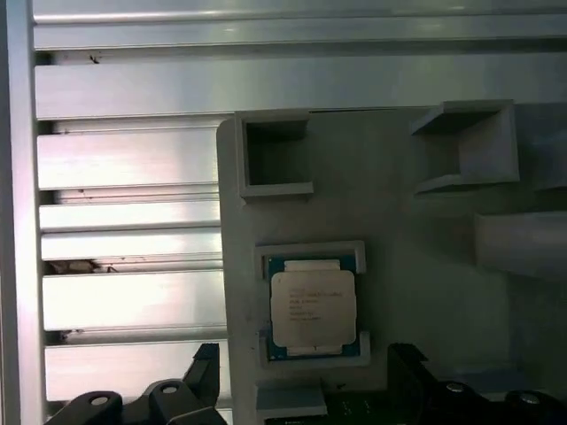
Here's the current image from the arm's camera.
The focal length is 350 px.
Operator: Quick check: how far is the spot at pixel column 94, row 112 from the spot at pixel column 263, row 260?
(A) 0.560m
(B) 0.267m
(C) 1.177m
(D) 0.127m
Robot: D
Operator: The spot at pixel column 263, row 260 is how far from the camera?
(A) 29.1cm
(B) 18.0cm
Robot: B
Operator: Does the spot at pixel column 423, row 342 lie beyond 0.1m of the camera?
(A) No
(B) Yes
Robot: B
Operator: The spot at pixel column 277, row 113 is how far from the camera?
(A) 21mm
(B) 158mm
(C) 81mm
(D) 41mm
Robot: B
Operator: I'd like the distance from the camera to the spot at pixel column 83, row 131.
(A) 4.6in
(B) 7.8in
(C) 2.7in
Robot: B
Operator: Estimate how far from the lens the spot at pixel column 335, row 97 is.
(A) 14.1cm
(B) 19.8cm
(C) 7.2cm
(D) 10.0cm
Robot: B
